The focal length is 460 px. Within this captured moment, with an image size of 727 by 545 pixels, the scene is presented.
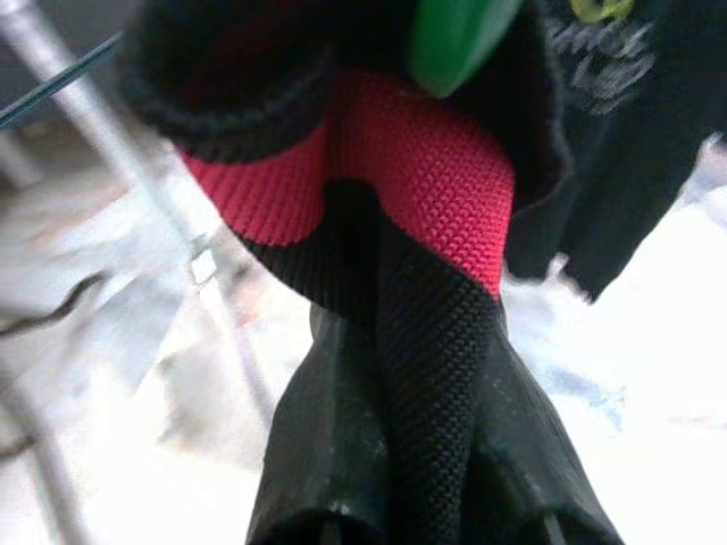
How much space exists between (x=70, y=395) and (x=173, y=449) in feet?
0.786

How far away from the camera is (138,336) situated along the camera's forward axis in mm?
909

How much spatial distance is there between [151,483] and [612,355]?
833 millimetres

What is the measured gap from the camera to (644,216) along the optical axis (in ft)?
1.757

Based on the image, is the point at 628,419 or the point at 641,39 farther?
the point at 628,419

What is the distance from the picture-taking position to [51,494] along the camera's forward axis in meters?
0.735

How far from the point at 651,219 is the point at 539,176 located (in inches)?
22.41

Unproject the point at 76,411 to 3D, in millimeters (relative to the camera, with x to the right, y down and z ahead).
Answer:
(-521, 248, 820)

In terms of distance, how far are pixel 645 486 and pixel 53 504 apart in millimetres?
934

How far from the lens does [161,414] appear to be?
2.655ft

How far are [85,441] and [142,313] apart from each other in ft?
0.859

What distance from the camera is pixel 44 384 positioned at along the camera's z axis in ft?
2.801

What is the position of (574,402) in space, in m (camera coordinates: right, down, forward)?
(0.364, 0.220, 0.782)

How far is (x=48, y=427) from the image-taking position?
804 millimetres

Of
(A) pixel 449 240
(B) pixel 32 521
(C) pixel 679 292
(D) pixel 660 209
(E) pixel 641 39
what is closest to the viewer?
(A) pixel 449 240

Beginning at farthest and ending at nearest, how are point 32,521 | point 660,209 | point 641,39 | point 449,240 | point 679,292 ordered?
point 679,292 > point 32,521 > point 660,209 > point 641,39 > point 449,240

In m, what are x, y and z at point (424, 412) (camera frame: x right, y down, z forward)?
(0.007, 0.017, 0.055)

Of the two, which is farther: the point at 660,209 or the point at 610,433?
the point at 610,433

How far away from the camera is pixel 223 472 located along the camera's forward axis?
0.745 m

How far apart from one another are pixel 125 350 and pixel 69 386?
0.368 ft

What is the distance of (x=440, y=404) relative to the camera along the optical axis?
54 mm

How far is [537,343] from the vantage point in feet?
2.798
